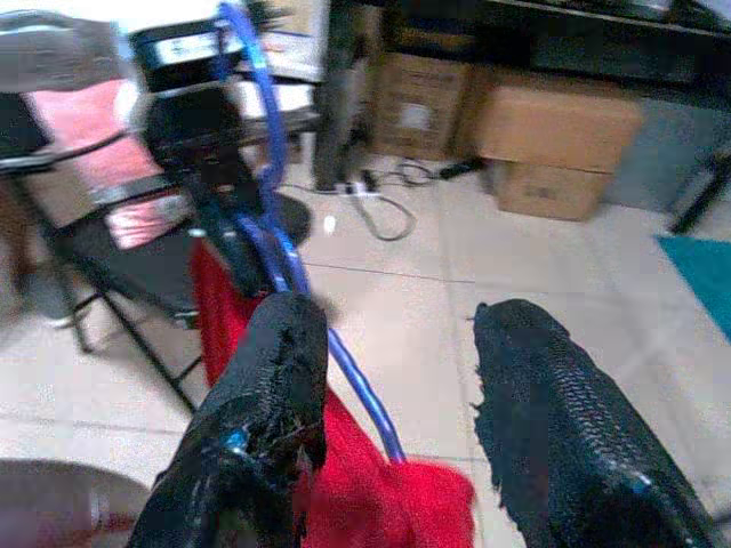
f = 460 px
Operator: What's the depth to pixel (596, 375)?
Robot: roughly 70 mm
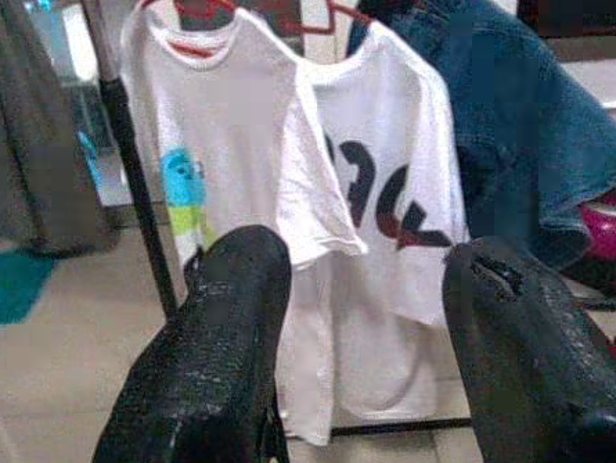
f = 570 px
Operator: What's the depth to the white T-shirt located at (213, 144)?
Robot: roughly 648 mm
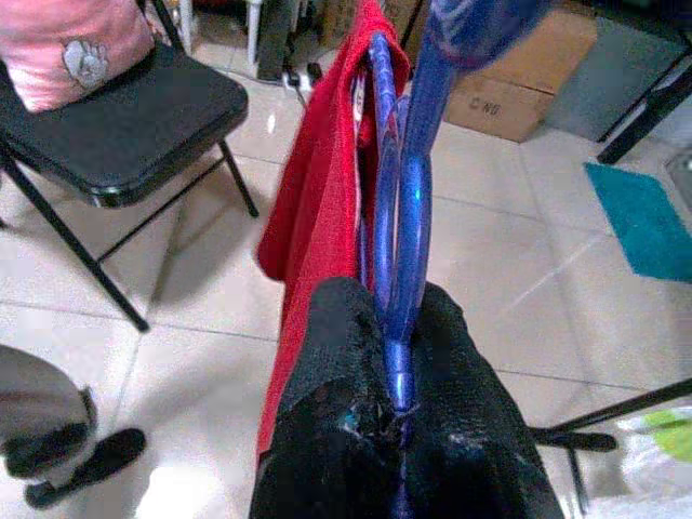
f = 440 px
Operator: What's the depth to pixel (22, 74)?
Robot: roughly 694 mm
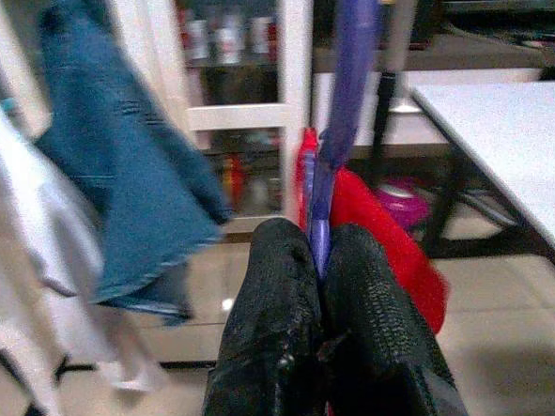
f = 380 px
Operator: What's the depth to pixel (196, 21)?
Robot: roughly 868 mm
